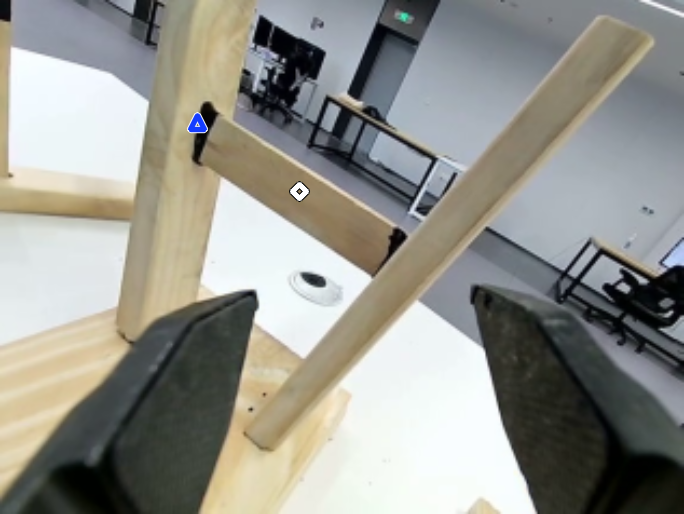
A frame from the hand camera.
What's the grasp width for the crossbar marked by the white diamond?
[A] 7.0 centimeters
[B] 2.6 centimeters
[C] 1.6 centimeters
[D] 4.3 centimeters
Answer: B
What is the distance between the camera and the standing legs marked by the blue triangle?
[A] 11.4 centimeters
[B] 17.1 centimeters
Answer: B
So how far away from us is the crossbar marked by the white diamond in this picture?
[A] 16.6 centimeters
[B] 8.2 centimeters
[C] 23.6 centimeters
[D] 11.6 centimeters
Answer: A
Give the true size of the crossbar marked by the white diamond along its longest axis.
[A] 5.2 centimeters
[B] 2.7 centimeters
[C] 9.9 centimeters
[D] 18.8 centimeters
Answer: C
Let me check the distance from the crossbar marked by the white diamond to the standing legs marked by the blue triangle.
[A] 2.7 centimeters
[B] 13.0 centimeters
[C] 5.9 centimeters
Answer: C
